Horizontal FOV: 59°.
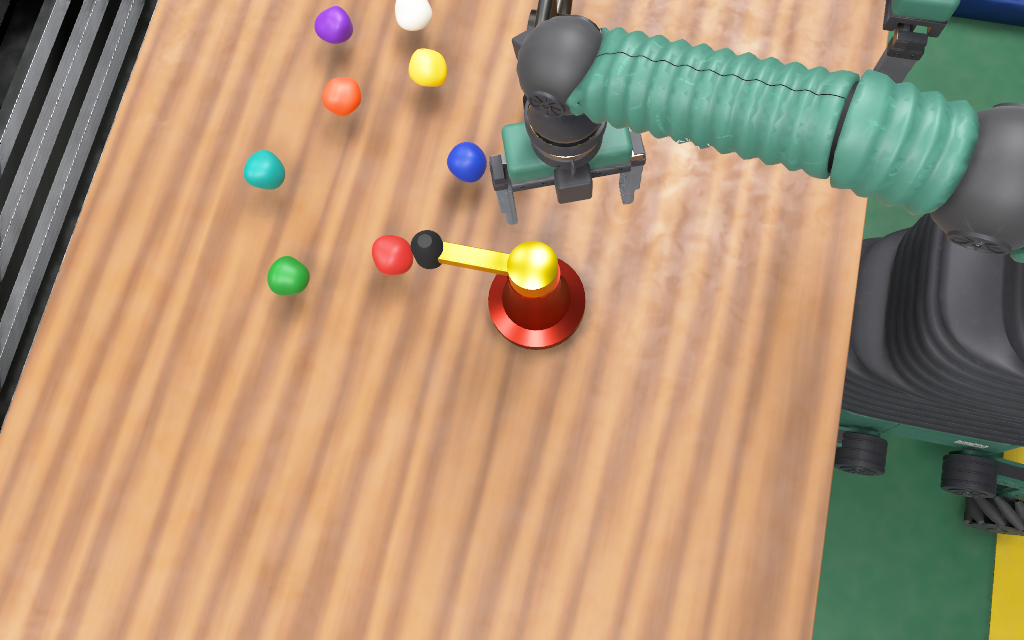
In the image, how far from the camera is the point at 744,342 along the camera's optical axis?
1.09 meters

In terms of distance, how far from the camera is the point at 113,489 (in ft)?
3.58

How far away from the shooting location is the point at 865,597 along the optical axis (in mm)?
1800

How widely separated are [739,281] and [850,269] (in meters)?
0.14

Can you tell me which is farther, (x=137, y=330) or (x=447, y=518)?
(x=137, y=330)

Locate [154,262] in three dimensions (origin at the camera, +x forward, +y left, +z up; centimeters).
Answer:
(116.7, 46.4, 7.5)

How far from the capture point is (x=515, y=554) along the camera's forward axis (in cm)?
104.0

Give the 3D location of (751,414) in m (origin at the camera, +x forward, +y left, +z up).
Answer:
(1.067, -0.284, -0.112)

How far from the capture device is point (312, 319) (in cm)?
113.3

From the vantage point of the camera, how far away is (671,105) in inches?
24.21

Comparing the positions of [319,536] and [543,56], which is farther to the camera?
[319,536]

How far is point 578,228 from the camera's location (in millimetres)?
1144

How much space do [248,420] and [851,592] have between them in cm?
129.7

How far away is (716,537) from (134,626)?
2.236 ft

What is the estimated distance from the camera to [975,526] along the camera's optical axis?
1784mm

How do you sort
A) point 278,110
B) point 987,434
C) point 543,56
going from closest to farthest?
1. point 543,56
2. point 278,110
3. point 987,434

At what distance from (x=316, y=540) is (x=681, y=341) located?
19.55 inches

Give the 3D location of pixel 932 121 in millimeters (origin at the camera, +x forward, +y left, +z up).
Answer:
(558, -261, 123)

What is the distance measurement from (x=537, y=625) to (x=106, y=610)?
0.50 metres

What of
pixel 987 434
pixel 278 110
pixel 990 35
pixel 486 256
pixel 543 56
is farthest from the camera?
pixel 990 35

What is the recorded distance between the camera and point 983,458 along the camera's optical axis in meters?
1.58

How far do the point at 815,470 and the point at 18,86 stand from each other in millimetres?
1771

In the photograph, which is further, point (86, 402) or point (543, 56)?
point (86, 402)
